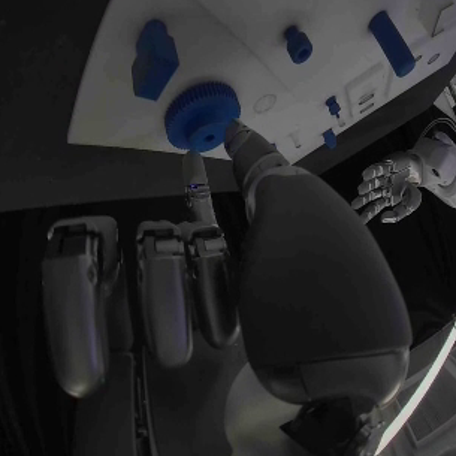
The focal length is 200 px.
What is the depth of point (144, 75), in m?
0.074
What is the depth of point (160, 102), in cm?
12.7
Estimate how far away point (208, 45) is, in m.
0.103
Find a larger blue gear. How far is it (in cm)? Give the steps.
Position in the image: (198, 118)
Edges: (168, 134), (236, 100)
Apparent span = √((236 - 168)² + (134 - 100)²) = 76 px
True span ≈ 5.5 cm
Depth = focal length × true span / apparent span = 200 × 5.5 / 76 = 14.5 cm
